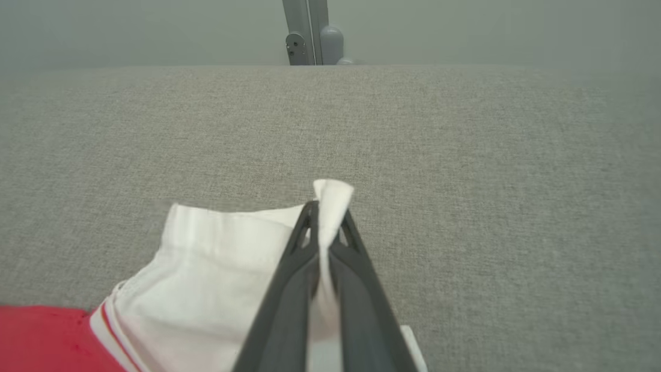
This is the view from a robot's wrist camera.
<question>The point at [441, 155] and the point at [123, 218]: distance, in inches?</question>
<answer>7.4 inches.</answer>
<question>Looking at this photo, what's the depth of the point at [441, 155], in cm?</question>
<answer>17.5 centimeters.</answer>
